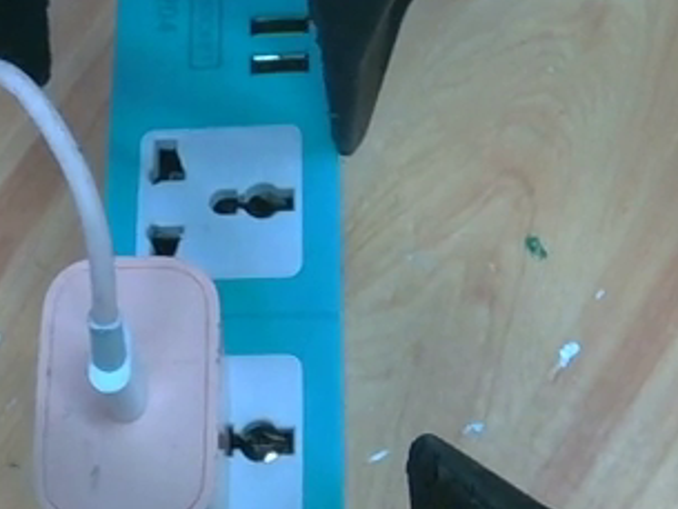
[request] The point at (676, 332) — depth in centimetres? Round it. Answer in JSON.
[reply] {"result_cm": 22}
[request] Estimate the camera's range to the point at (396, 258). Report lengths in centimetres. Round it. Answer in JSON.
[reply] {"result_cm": 22}
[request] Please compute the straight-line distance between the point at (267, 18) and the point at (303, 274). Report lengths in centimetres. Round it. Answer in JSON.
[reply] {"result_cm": 6}
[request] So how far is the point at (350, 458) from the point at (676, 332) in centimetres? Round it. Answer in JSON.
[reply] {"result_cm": 8}
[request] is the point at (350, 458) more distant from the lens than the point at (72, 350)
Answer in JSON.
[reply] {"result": true}
